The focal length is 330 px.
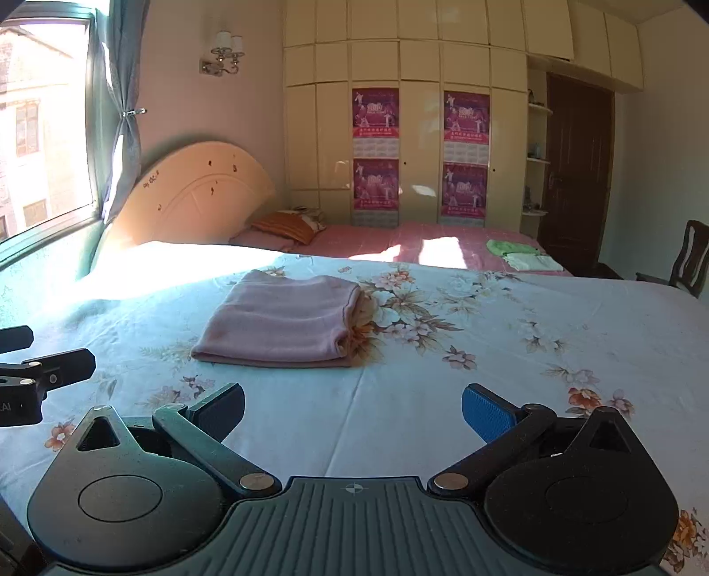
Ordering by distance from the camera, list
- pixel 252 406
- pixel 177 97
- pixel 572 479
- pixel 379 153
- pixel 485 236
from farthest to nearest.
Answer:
pixel 379 153, pixel 485 236, pixel 177 97, pixel 252 406, pixel 572 479

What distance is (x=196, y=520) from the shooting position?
0.142 ft

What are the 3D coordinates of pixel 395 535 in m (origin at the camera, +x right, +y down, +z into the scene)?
(0.007, 0.038, 0.045)

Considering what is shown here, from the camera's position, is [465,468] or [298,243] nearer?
[465,468]

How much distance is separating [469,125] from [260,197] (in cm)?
176.0

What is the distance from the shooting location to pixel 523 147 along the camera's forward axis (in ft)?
7.56

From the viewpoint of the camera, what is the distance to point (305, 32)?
2066mm

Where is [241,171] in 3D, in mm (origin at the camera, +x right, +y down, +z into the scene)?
(-741, -875, 1936)

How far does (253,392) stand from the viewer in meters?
0.41

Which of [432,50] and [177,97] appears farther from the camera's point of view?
[432,50]

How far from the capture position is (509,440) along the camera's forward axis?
7.1 cm

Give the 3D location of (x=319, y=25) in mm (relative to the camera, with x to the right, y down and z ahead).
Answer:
(-304, -2358, 2026)

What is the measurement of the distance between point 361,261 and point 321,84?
2.30 m

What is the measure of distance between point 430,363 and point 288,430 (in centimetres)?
22.2

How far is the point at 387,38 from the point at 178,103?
1.79 m

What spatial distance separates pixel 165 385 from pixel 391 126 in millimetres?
2622

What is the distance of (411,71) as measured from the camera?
84.75 inches

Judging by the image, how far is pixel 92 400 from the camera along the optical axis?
370 mm

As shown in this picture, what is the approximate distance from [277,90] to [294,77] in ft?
0.67

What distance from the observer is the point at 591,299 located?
0.62m

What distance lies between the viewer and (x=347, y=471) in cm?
30.7

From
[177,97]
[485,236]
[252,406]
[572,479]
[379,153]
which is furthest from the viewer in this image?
[379,153]

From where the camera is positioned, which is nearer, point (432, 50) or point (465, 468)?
point (465, 468)
